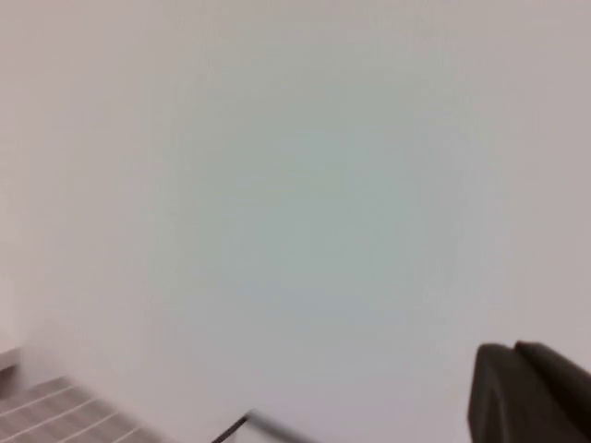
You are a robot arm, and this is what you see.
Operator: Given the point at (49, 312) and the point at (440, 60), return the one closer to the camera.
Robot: the point at (440, 60)
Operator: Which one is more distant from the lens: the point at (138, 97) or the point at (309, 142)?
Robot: The point at (138, 97) is more distant.
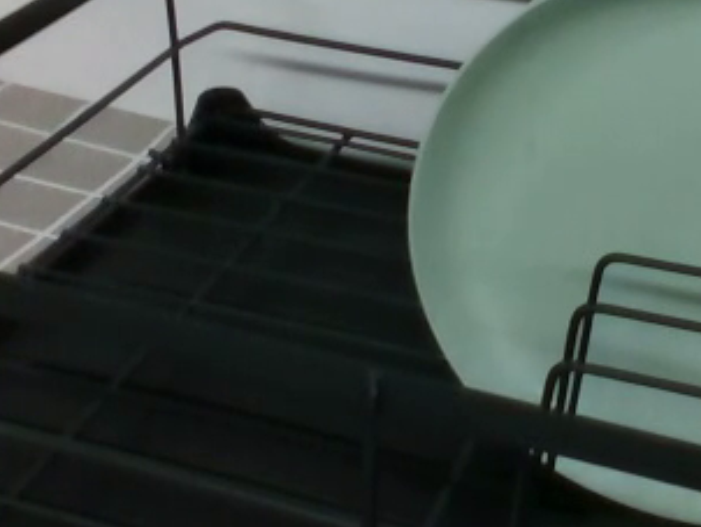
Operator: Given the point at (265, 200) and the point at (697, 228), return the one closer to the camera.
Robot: the point at (697, 228)
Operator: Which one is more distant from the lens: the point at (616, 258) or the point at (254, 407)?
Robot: The point at (254, 407) is more distant.
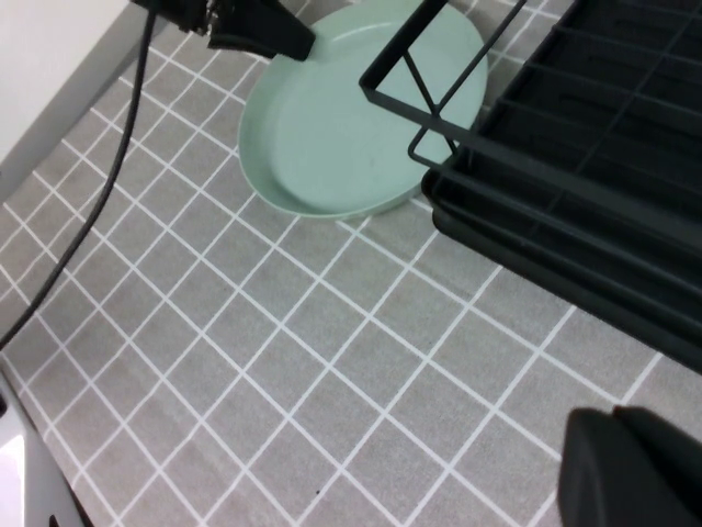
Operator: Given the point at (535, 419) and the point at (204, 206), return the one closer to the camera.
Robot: the point at (535, 419)
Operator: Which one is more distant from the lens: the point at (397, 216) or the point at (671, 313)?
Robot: The point at (397, 216) is more distant.
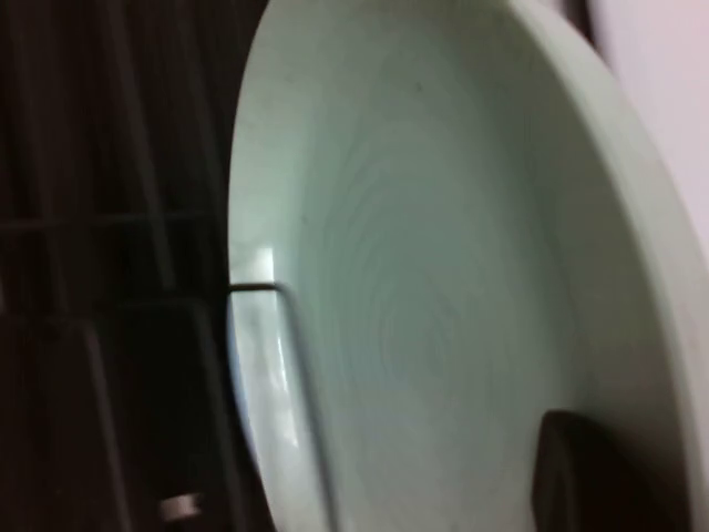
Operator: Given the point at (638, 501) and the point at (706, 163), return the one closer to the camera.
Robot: the point at (638, 501)
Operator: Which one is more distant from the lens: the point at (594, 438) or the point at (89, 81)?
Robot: The point at (89, 81) is more distant.
